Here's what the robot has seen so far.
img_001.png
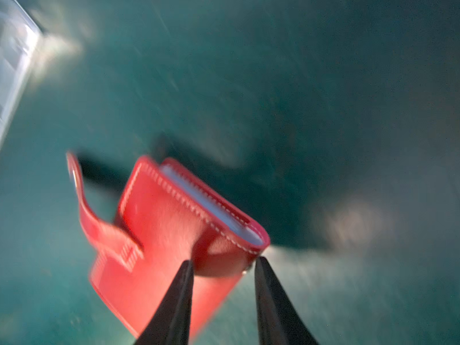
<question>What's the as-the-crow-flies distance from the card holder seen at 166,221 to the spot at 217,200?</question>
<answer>2.7 cm</answer>
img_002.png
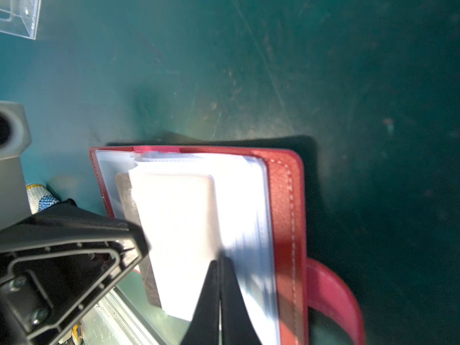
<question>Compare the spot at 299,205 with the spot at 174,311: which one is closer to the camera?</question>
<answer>The spot at 299,205</answer>
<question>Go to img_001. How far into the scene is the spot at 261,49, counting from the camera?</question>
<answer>8.6 cm</answer>
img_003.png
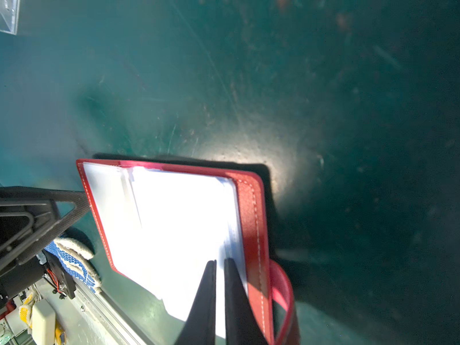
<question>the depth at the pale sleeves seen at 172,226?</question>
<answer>10.6 cm</answer>
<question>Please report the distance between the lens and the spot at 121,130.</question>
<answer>11.6 cm</answer>
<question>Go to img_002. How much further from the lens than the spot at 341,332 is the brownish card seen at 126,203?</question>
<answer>3.5 cm</answer>
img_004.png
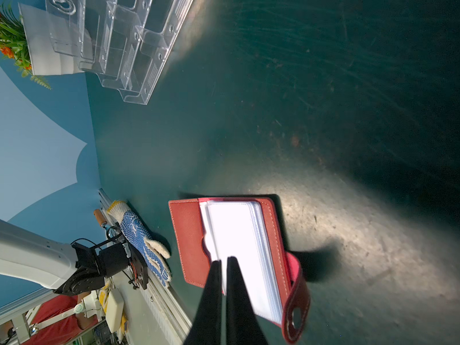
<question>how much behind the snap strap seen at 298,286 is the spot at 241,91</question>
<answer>3.4 cm</answer>
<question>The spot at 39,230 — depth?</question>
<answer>57.9 cm</answer>
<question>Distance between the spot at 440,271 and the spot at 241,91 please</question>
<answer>14.7 cm</answer>
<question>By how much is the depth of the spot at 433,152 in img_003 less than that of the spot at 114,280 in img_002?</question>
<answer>5.2 cm</answer>
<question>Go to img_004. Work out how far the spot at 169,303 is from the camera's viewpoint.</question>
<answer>35.8 cm</answer>
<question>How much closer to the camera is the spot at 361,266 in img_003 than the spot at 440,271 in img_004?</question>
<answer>2.6 cm</answer>
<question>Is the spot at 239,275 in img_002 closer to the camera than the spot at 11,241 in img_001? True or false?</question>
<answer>True</answer>
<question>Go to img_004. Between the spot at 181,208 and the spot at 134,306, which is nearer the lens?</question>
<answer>The spot at 181,208</answer>
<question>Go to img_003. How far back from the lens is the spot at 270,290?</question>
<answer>9.1 cm</answer>
